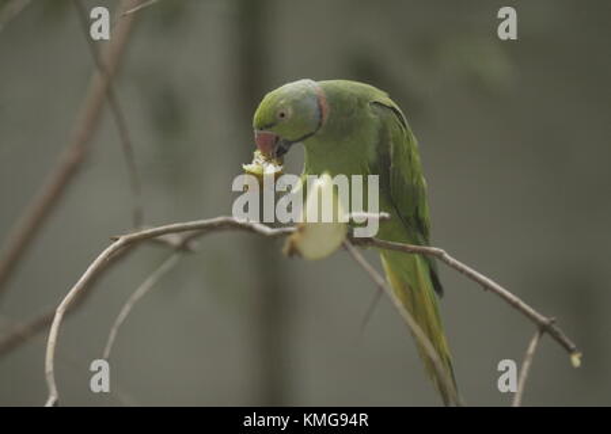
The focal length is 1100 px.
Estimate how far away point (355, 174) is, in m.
0.913
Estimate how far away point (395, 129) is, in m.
0.894
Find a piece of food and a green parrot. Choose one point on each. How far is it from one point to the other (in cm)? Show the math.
Piece of food: at (264, 166), depth ≈ 77.1 cm
Green parrot: at (367, 151), depth ≈ 91.2 cm
Gap across the image ≈ 8.2 cm
Depth gap = 91.2 - 77.1 = 14.1 cm
Straight-line distance = √(gap across the image² + depth gap²) = √(8.2² + 14.1²) = 16.3 cm
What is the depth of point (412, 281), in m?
0.917
